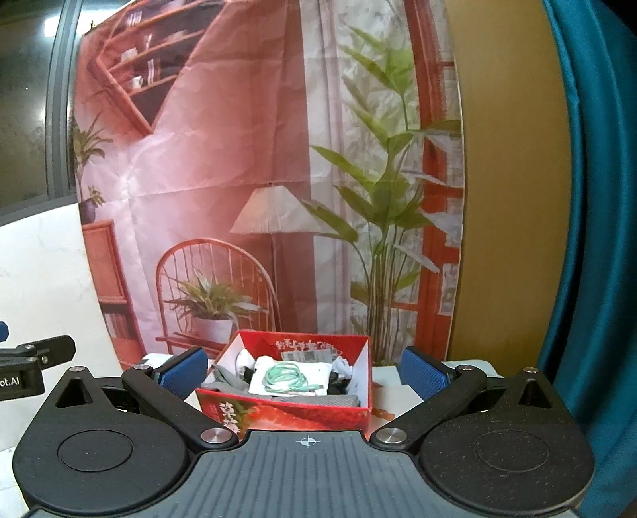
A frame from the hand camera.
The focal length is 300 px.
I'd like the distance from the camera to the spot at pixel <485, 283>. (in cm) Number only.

72.0

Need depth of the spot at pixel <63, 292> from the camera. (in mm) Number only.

963

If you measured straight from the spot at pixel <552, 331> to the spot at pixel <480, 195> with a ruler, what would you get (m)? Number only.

0.391

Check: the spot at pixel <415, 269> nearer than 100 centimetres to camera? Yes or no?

Yes

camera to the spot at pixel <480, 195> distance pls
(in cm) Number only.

65.2

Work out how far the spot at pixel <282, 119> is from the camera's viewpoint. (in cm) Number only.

67.4

